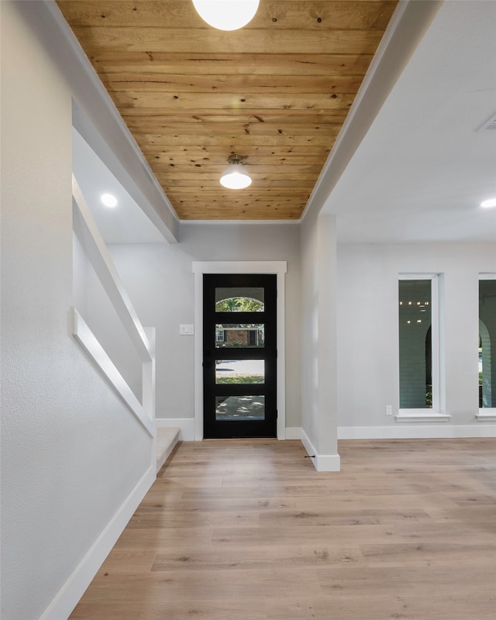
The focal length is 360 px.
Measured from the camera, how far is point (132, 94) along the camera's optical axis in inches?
72.7

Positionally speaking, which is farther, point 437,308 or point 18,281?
point 437,308

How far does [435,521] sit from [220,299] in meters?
2.78

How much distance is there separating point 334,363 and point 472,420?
7.32 ft

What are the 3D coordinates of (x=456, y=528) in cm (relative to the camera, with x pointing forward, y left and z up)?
(224, -128, -135)

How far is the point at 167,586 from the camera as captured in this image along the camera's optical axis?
174cm

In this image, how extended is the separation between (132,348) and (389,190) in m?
2.97

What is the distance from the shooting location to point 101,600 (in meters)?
1.65

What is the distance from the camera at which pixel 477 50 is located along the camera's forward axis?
121 centimetres

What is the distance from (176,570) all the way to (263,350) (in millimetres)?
2479

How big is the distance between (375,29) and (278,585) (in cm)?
248

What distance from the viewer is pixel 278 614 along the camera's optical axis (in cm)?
157

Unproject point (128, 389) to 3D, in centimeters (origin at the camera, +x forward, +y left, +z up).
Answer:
(225, 74, -49)

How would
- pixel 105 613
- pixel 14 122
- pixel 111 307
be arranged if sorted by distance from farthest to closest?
pixel 111 307, pixel 105 613, pixel 14 122

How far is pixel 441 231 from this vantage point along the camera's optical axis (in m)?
3.68

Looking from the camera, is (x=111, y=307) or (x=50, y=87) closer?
(x=50, y=87)

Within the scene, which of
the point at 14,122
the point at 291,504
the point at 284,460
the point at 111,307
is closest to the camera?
the point at 14,122

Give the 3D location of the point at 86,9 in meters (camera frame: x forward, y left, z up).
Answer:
(1.37, 0.61, 1.13)

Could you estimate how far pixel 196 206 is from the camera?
357cm

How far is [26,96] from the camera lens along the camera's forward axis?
3.99ft

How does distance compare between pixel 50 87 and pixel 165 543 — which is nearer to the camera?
pixel 50 87

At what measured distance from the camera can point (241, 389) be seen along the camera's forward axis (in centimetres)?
409

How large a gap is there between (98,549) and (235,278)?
2846 mm
